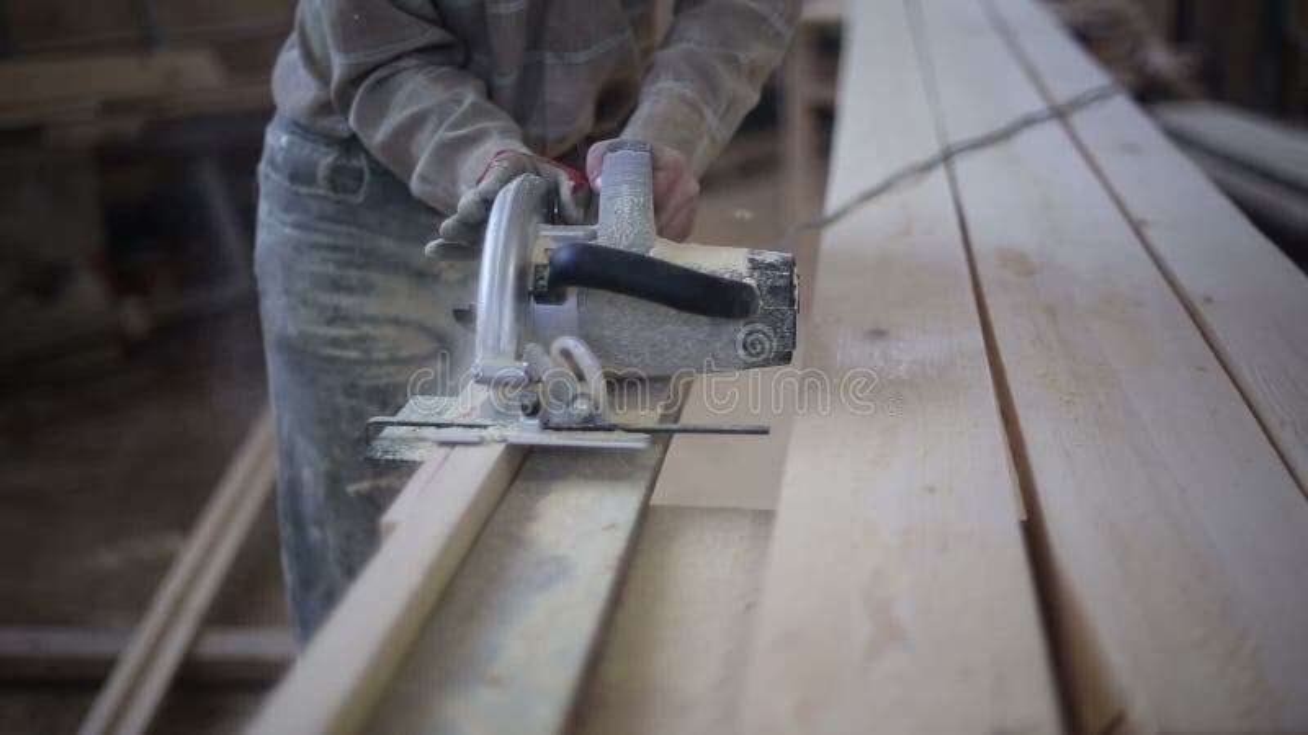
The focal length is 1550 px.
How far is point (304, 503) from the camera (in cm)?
147.8
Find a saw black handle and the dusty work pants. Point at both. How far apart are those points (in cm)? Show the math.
Saw black handle: pixel (649, 280), depth ~ 98.6 cm
Dusty work pants: pixel (344, 343), depth ~ 141.9 cm
Offset in the image plane ~ 28.2 cm
Depth offset = 141.9 - 98.6 = 43.3 cm
Straight-line distance = sqrt(offset in the image plane**2 + depth offset**2) = sqrt(28.2**2 + 43.3**2) = 51.7 cm
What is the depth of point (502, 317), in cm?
98.9
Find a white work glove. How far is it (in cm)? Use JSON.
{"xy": [501, 178], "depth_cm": 107.0}
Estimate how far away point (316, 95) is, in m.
1.34
